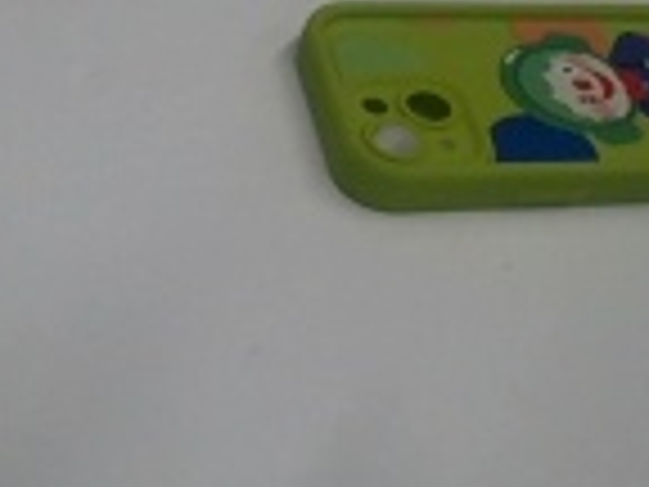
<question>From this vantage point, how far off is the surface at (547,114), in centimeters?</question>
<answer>28.4 cm or so.</answer>
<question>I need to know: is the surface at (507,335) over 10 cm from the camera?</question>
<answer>yes</answer>
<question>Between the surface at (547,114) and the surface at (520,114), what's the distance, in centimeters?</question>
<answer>Best guess: 0.8 cm.</answer>
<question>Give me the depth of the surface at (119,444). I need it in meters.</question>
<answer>0.197 m from the camera.</answer>
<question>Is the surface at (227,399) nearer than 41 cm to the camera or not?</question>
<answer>yes</answer>
